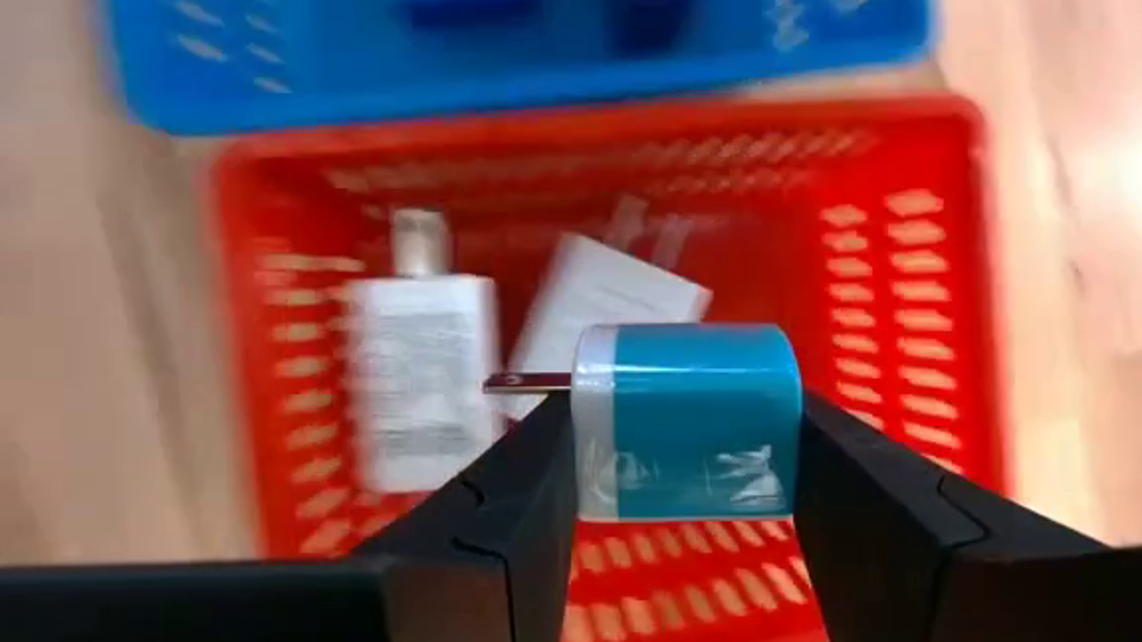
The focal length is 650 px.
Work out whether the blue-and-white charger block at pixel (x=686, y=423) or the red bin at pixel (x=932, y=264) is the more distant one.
The red bin, I'd say.
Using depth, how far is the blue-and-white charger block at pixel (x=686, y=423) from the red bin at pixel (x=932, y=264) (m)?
Roughly 0.085 metres.
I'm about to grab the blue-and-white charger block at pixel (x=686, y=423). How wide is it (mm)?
Maybe 33 millimetres.
